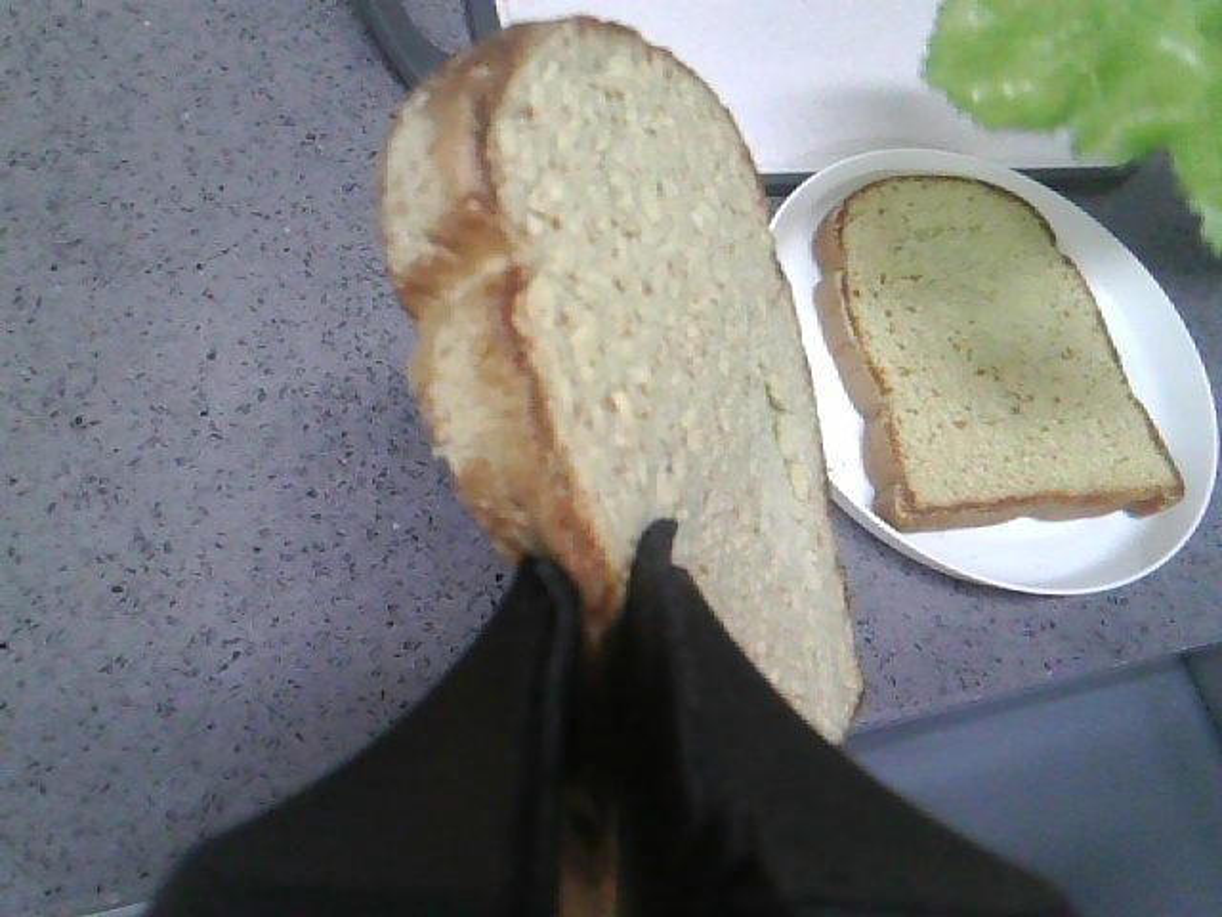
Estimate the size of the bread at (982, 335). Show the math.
Real size: about 14.0 cm
Edge pixels: (936, 175), (1035, 517)
Apparent size = sqrt((1035 - 936)^2 + (517 - 175)^2) = 356 px
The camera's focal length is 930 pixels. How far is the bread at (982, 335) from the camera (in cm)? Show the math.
Distance = focal length * real size / apparent size = 930 * 14.0 / 356 = 36.6 cm
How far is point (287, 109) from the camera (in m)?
0.337
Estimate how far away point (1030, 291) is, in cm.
35.5
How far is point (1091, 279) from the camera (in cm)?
38.2
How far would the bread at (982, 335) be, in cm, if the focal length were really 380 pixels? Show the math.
Distance = focal length * real size / apparent size = 380 * 14.0 / 356 = 14.9 cm
